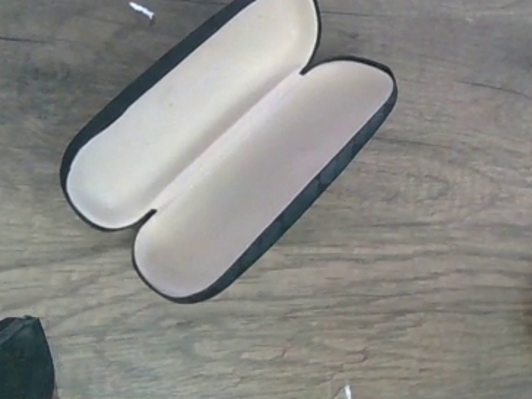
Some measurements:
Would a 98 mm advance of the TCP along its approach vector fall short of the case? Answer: Yes.
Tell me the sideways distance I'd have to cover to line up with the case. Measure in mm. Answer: 51 mm left.
